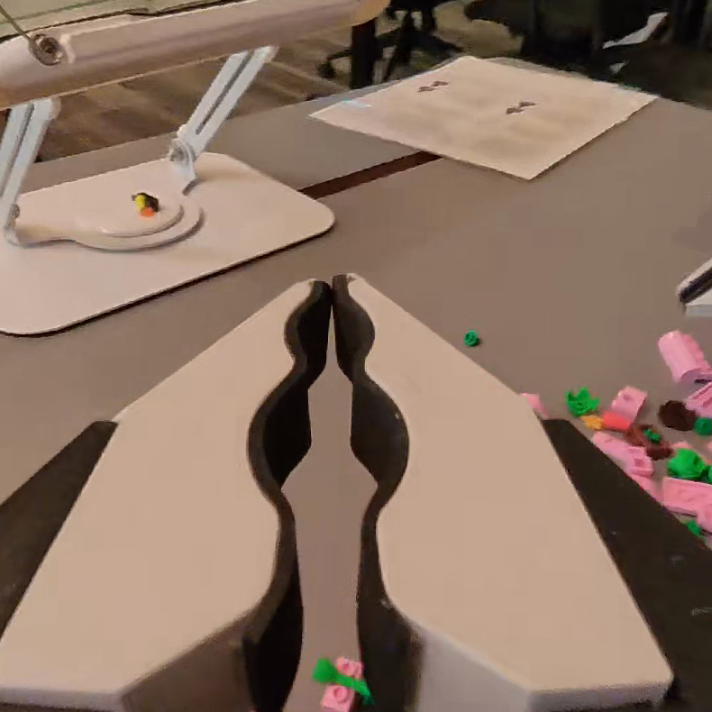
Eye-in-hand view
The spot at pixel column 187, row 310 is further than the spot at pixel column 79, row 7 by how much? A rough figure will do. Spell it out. ten centimetres
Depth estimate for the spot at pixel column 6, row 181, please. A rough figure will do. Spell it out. thirty-nine centimetres
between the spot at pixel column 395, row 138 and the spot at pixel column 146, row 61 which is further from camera the spot at pixel column 395, row 138
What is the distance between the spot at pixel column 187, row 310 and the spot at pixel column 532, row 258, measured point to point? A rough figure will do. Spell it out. twenty-one centimetres
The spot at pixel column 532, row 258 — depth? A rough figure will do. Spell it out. forty-five centimetres
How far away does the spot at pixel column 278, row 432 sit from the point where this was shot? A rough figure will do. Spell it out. ten centimetres
